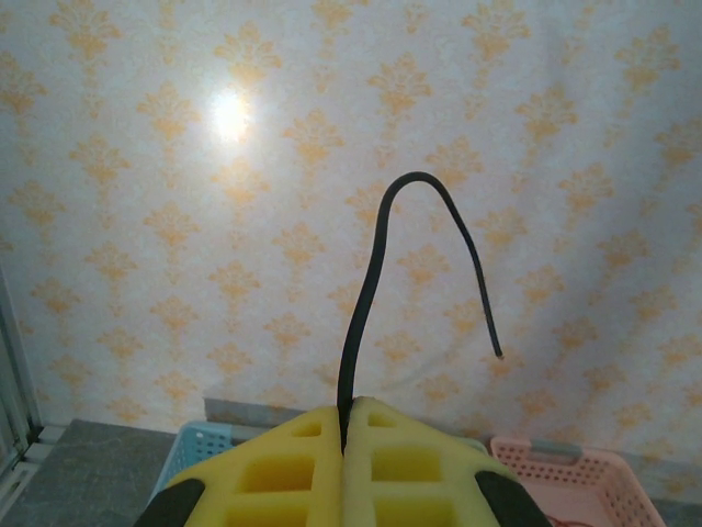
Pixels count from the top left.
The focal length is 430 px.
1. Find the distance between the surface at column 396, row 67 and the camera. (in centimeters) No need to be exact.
about 39 cm
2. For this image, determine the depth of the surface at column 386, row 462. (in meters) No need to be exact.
about 0.07 m
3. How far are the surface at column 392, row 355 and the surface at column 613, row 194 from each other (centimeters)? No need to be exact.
about 31 cm
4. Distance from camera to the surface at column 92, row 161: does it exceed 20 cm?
yes
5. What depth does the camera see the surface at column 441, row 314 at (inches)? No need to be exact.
about 21 in
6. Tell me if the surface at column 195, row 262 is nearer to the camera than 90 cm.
yes
